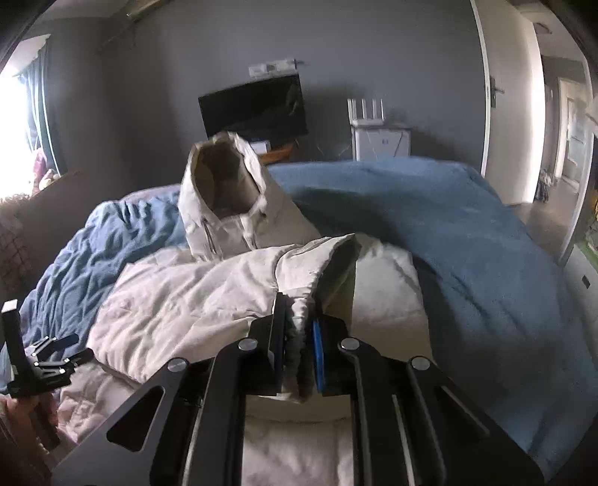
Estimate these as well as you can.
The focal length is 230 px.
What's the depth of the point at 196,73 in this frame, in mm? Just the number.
1277
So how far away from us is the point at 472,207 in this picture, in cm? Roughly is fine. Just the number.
42
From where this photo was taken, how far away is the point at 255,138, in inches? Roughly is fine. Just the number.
57
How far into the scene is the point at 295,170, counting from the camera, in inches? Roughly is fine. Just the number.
25
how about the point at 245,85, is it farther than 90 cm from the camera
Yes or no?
Yes.
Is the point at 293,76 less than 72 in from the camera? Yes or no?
Yes.
